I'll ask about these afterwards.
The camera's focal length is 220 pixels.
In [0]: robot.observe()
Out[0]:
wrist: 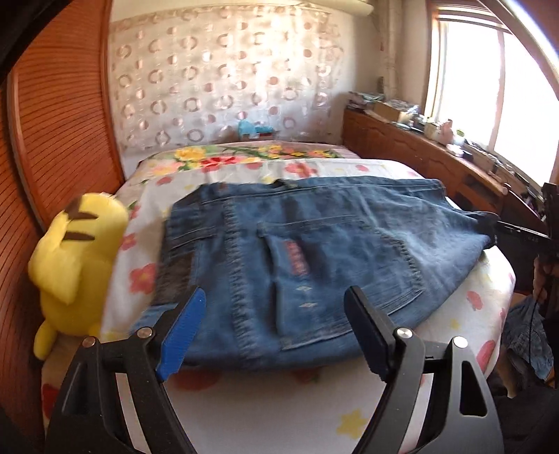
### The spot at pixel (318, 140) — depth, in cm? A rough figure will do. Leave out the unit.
213

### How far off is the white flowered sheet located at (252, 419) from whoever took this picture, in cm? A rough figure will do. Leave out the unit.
11

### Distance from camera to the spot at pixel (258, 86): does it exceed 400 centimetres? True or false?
false

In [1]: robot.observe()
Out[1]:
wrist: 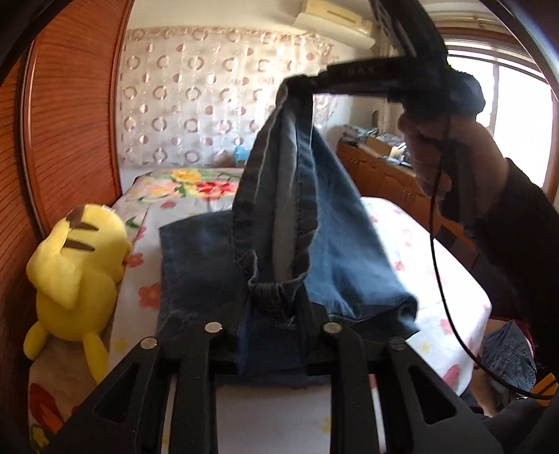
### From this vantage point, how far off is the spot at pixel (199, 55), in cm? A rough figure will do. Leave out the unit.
137

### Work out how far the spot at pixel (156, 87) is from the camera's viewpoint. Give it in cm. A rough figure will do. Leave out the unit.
142

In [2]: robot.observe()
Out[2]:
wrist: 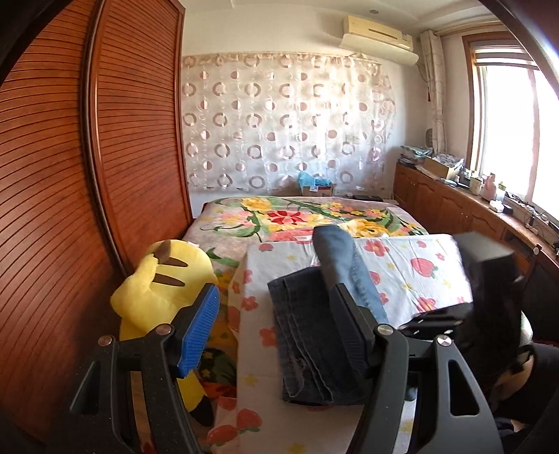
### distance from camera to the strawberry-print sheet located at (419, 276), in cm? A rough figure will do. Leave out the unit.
39

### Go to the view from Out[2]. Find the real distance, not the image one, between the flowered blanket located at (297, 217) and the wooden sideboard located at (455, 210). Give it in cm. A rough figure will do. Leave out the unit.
133

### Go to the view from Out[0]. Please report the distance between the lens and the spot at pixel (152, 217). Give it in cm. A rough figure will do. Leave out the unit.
28

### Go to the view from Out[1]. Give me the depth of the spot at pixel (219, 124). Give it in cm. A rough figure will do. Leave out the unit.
183

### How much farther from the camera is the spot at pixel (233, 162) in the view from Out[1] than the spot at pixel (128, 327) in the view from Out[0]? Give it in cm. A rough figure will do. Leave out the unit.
192

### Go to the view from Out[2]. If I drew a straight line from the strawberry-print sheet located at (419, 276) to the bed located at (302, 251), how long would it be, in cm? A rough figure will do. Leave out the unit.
28

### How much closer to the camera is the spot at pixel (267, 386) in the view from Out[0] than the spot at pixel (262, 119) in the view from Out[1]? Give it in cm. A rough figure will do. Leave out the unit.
179

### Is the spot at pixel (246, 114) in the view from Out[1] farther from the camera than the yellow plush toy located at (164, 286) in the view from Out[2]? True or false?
true

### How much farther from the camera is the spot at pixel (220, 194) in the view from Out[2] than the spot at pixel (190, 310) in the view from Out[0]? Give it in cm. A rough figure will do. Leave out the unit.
210

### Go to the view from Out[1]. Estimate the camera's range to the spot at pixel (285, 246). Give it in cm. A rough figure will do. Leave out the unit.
11

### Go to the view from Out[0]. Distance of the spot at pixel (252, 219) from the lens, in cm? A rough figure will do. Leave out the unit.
25

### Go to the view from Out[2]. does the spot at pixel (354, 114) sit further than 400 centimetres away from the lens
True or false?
false

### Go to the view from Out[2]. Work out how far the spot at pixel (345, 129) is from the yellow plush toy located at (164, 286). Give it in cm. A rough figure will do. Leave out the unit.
211

